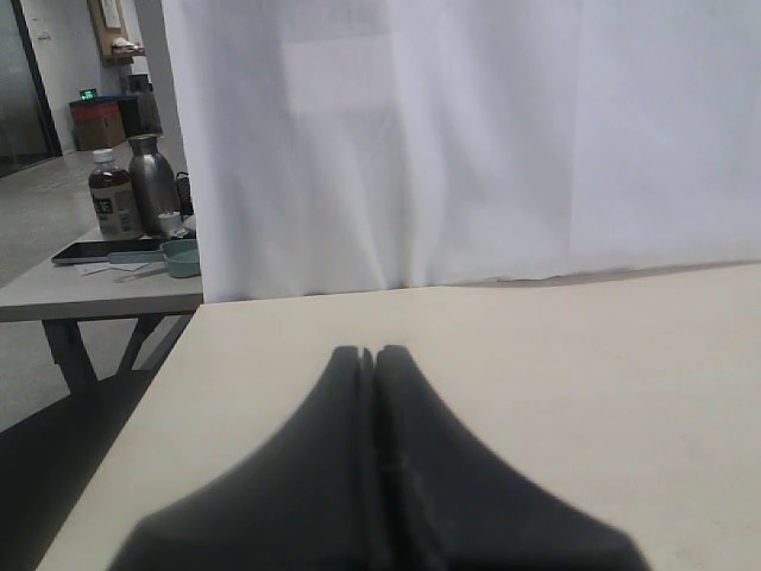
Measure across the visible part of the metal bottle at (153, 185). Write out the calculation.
Physical size ≈ 15.2 cm
Edge pixels: (142, 135), (160, 213)
Apparent size = √((160 − 142)² + (213 − 135)²) = 80 px
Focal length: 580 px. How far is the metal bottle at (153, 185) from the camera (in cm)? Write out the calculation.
Distance = focal length × physical size ÷ apparent size = 580 × 15.2 ÷ 80 = 110.2 cm
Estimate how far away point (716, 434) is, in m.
0.436
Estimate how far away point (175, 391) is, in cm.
56.1
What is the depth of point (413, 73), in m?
0.634
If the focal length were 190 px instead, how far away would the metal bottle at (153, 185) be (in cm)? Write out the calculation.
Distance = focal length × physical size ÷ apparent size = 190 × 15.2 ÷ 80 = 36.1 cm
